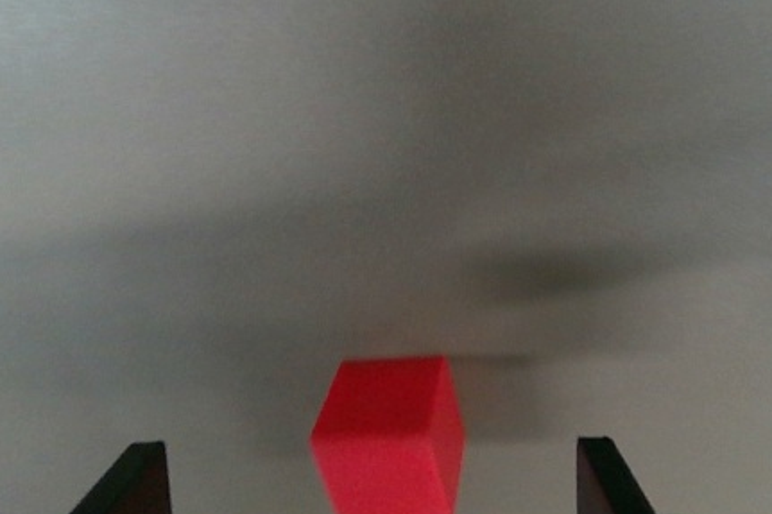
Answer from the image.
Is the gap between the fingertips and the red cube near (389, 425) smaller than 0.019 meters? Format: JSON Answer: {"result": false}
